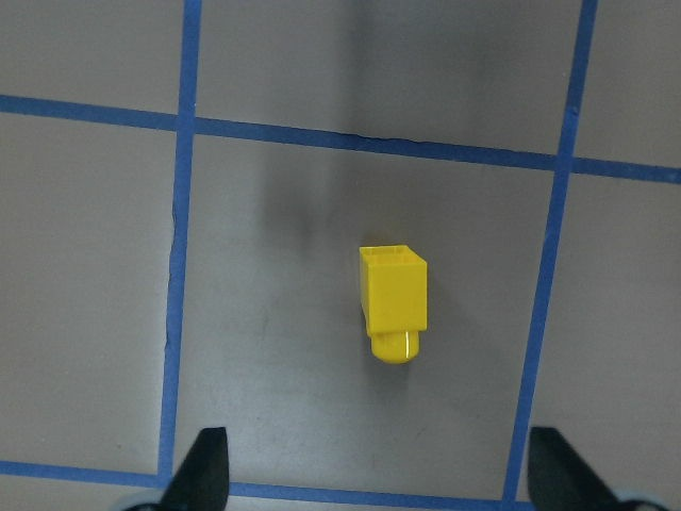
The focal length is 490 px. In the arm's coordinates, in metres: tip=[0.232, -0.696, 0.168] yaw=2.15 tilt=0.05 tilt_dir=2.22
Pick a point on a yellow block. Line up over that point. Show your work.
Yellow block: at (394, 299)
Where the gripper would land: (352, 318)
Gap right in the image ≈ 0.018 m
Gap up in the image ≈ 0.024 m
Image right, in the arm's axes = (cos(yaw), sin(yaw)) = (cos(2.15), sin(2.15)) = (-0.547, 0.837)
Image up, in the arm's axes = (-sin(yaw), cos(yaw)) = (-0.837, -0.547)
Move = gap right * image right + gap up * image up = 0.018 * (-0.547, 0.837) + 0.024 * (-0.837, -0.547) = (-0.030, 0.002) m
Target = tip + move = (0.232, -0.696) + (-0.030, 0.002) = (0.202, -0.694) m
Distance to move = sqrt((-0.030)^2 + 0.002^2) = 0.030 m
Already lined up (within 0.02 m)? 0.030 >= 0.02, so no
